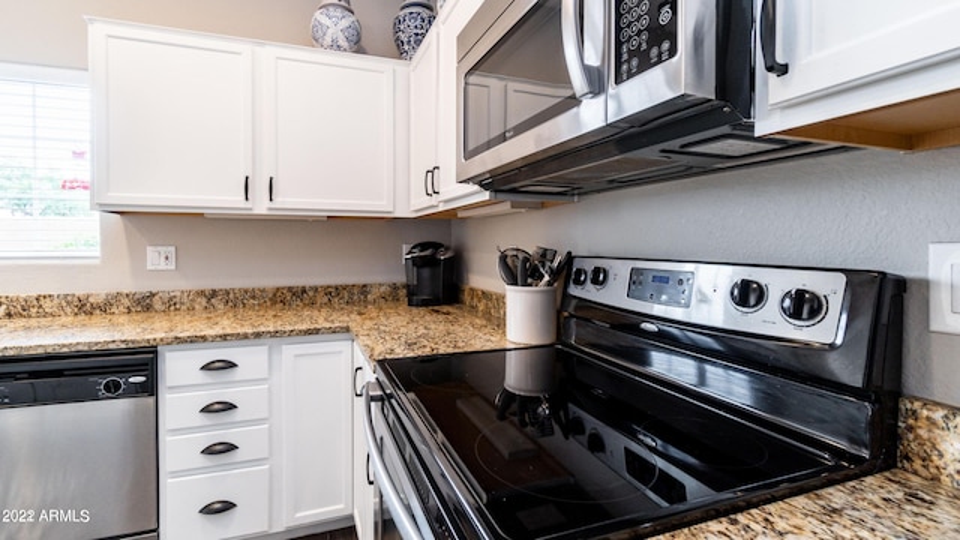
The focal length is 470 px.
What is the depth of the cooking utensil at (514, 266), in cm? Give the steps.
Edge pixels: (514, 246), (514, 286)
Real span ≈ 12.4 cm
Apparent span = 286 - 246 = 40 px
Distance = focal length · real span / apparent span = 470 · 12.4 / 40 = 145.7 cm
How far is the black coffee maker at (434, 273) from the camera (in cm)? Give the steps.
Edge pixels: (431, 241), (431, 305)
Real span ≈ 32.8 cm
Apparent span = 305 - 241 = 64 px
Distance = focal length · real span / apparent span = 470 · 32.8 / 64 = 240.9 cm
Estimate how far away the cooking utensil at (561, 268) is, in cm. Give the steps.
Edge pixels: (572, 253), (547, 282)
Real span ≈ 11.7 cm
Apparent span = √((572 - 547)² + (282 - 253)²) = 38 px
Distance = focal length · real span / apparent span = 470 · 11.7 / 38 = 144.7 cm
